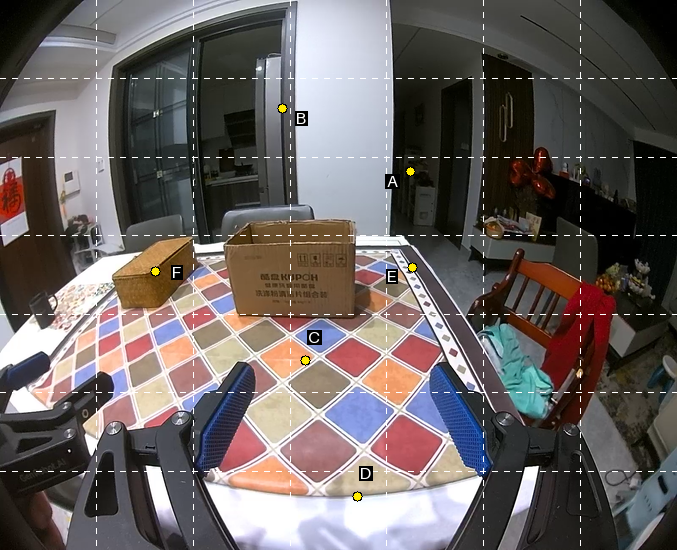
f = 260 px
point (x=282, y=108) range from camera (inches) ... 51.7
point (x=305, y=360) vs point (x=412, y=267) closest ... point (x=305, y=360)
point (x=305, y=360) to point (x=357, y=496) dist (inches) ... 9.0
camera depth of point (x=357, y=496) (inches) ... 8.3
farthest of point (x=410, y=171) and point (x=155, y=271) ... point (x=410, y=171)
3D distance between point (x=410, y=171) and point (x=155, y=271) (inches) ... 150.0
